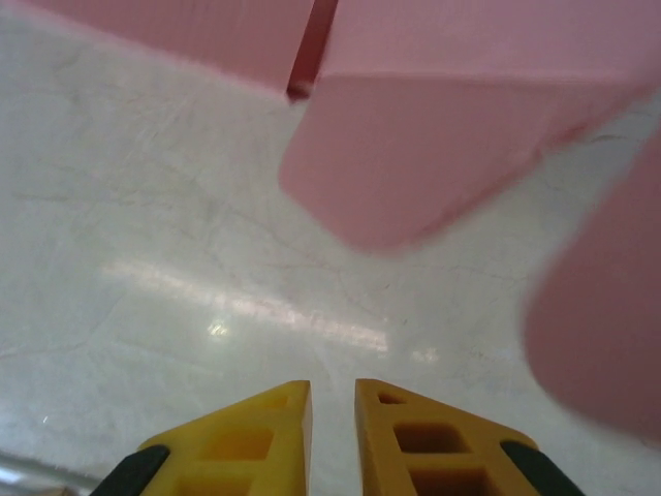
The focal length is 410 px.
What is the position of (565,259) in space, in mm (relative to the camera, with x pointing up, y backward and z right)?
(-5, -177, 105)

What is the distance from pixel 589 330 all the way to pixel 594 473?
0.260 feet

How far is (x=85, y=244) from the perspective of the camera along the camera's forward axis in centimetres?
19.7

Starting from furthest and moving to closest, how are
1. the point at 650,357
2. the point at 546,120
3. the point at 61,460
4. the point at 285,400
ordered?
the point at 61,460, the point at 650,357, the point at 546,120, the point at 285,400

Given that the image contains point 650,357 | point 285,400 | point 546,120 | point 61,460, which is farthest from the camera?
point 61,460

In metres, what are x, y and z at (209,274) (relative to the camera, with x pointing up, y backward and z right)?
(-0.012, -0.195, -0.056)

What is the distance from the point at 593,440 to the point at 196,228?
21.8 centimetres

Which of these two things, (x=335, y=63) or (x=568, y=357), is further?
(x=568, y=357)

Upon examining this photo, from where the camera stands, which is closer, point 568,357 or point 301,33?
point 301,33

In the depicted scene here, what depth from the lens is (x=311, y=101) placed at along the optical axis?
0.559ft

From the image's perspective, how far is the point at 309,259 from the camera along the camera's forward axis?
0.188 m

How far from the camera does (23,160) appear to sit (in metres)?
0.189

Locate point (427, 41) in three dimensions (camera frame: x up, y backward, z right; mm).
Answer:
(83, -160, 40)

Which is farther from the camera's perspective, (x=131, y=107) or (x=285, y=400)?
(x=131, y=107)

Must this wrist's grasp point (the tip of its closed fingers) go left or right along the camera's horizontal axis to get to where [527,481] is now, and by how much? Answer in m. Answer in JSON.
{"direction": "right", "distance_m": 0.025}

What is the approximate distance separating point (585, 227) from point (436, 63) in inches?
3.71

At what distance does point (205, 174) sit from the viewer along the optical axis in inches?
7.19

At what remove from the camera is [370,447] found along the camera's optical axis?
6.4 centimetres

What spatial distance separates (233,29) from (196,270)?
0.107 m

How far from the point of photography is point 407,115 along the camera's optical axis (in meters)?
0.167

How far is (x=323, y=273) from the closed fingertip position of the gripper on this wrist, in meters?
0.099

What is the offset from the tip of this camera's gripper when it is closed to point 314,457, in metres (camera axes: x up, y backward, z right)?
(-0.075, -0.122, -0.007)

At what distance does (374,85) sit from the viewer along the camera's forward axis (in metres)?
0.166

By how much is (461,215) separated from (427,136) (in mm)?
37

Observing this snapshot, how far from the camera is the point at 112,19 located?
170 mm

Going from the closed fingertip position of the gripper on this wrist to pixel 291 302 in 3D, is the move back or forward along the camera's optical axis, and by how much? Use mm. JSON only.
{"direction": "forward", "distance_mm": 101}

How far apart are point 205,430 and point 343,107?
0.454ft
